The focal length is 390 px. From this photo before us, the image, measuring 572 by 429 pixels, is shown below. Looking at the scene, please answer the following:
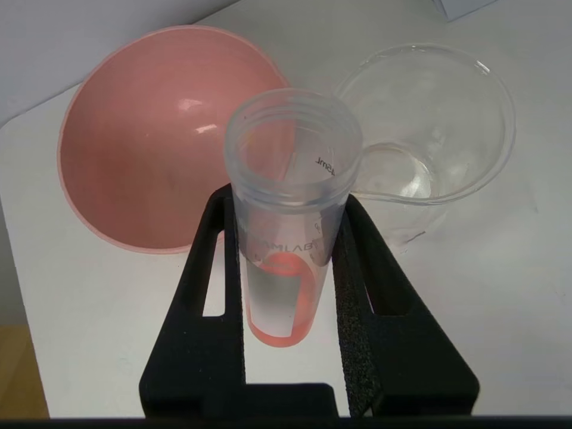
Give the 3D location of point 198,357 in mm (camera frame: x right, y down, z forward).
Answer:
(-16, 26, 70)

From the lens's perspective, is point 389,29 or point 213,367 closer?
point 213,367

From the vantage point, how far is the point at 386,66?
193 millimetres

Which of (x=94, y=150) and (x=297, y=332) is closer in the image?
(x=297, y=332)

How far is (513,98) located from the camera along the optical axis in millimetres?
288

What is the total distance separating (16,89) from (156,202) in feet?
0.543

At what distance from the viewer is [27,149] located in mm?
320

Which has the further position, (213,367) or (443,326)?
(443,326)

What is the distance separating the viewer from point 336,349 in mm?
259

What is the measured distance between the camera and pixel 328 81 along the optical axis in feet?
1.011

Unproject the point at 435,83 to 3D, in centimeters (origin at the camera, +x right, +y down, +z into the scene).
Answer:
(7.6, -6.8, 20.4)

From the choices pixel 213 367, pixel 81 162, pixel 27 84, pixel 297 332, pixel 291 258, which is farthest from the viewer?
pixel 27 84

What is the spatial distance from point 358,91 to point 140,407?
0.825ft

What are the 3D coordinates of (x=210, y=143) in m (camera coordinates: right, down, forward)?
(-0.059, -0.055, 0.295)

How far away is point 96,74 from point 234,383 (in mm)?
244

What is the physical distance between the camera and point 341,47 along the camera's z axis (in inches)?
12.37

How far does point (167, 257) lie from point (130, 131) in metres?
0.099

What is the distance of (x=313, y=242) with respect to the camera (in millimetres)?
107

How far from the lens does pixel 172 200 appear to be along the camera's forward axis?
28.6 cm

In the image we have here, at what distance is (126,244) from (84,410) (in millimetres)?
147

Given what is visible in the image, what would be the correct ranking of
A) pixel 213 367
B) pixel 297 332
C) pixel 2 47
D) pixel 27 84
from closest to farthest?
pixel 213 367 → pixel 297 332 → pixel 2 47 → pixel 27 84

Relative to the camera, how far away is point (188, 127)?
0.966 feet

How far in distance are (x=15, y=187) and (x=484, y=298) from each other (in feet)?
1.228
